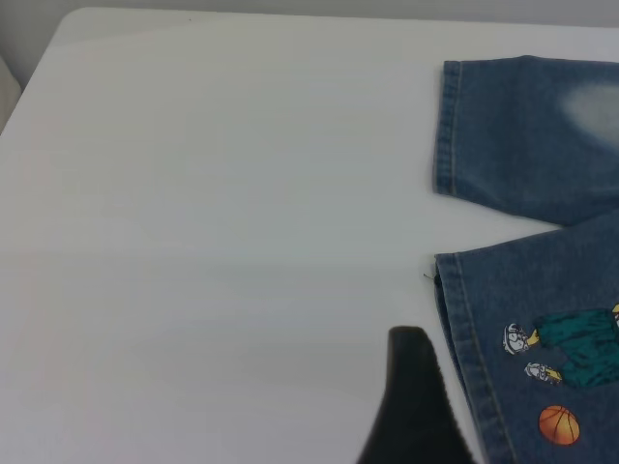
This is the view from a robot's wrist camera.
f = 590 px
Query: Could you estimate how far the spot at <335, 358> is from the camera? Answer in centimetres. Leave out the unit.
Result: 44.9
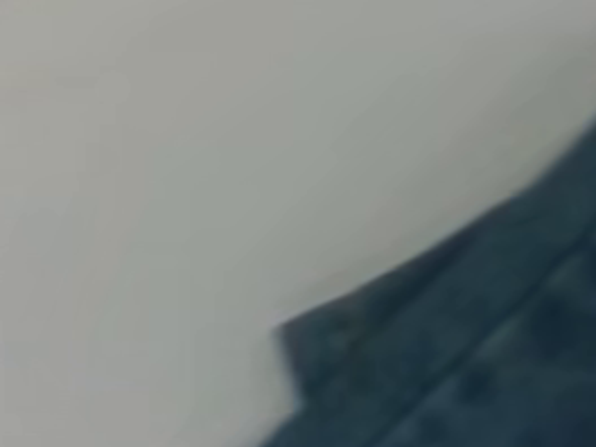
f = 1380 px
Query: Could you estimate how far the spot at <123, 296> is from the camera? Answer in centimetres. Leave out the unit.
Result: 31.8
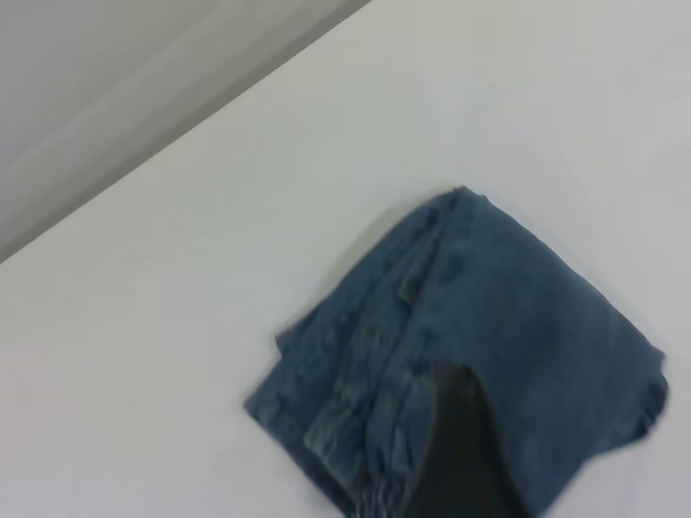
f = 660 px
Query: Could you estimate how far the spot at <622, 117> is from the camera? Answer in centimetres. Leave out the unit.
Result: 59.1
